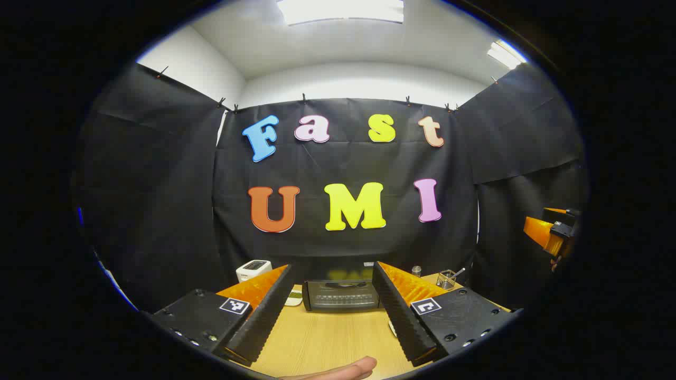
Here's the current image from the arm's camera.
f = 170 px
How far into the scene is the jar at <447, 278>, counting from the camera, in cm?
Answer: Approx. 48.7 centimetres
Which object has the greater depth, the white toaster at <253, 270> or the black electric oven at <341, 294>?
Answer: The white toaster
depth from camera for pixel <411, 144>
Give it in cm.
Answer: Approx. 95.9 centimetres
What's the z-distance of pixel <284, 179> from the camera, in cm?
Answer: Approx. 93.4 centimetres
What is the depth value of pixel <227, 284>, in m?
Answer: Approx. 0.755 metres
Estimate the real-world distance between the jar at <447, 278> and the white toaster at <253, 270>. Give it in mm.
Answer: Approx. 819 millimetres
